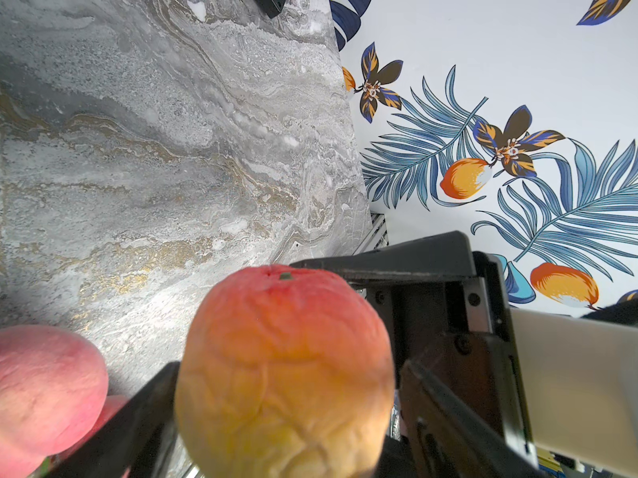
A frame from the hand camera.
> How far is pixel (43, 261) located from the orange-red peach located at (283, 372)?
Approx. 216 mm.
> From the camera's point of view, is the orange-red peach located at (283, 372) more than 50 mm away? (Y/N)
Y.
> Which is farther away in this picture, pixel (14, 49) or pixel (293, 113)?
Pixel (293, 113).
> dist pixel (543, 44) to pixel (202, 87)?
Approx. 485 mm.
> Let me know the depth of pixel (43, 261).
Approx. 174 mm.
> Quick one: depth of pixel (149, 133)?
Approx. 226 mm.
